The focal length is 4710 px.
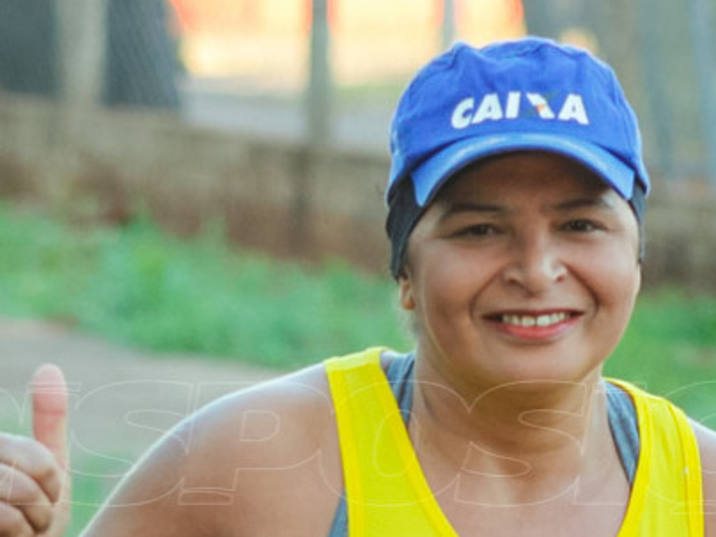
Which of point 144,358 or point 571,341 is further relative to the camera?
point 144,358

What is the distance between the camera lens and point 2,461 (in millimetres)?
4475

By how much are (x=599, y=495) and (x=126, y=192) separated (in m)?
19.5

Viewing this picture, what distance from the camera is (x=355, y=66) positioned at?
109ft

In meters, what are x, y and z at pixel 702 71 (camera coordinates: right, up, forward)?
(1.65, 0.94, 22.60)

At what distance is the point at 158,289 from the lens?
19763 millimetres

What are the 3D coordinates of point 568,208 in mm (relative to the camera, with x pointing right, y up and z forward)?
(227, 65, 5098)

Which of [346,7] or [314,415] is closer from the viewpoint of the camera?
[314,415]

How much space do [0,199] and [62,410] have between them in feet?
71.1

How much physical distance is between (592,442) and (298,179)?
1704 cm

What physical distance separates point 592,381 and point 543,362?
177mm

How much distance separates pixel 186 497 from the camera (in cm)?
510

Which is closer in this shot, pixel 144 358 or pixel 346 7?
pixel 144 358

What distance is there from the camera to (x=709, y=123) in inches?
867

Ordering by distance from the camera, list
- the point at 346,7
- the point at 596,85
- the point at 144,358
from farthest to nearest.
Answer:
the point at 346,7 > the point at 144,358 > the point at 596,85

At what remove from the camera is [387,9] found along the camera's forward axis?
1406 inches

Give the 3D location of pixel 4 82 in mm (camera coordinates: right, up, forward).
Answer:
(-2020, 1063, 26937)

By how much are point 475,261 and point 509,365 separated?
121 mm

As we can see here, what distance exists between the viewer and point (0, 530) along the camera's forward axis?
4490 millimetres

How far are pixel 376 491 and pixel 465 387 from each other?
194 mm

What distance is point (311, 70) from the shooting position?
21.7 meters

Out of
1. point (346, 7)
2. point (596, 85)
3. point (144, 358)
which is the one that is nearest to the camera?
point (596, 85)

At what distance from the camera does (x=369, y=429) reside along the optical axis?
513cm
